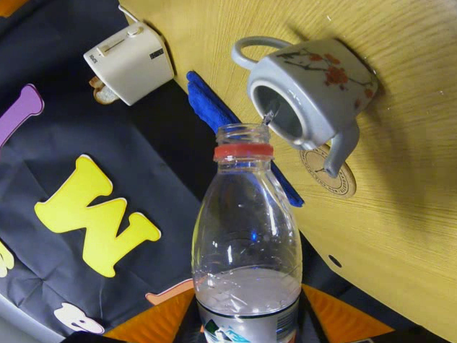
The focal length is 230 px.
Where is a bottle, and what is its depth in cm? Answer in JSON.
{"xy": [247, 240], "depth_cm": 9.0}
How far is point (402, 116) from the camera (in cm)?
14.5
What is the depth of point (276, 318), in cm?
8.8
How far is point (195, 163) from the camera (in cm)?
59.8
